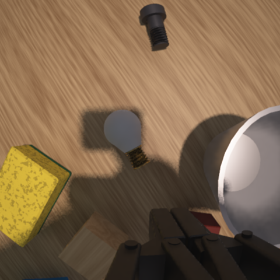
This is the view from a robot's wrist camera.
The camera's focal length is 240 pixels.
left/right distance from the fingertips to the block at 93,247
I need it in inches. left 1.8 inches
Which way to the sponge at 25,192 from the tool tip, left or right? left
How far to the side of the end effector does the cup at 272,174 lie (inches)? right 4.5 inches
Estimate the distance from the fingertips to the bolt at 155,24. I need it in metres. 0.171 metres
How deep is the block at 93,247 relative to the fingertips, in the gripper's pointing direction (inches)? 2.8 inches
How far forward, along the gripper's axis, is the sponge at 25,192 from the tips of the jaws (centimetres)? 8.4 centimetres
